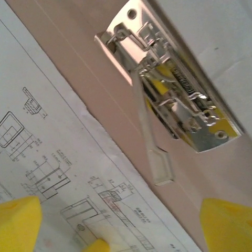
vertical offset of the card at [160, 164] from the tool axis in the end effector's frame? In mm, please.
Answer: up by 19 millimeters
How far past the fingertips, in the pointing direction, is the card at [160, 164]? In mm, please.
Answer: 7 millimeters
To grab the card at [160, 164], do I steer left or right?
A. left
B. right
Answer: B.
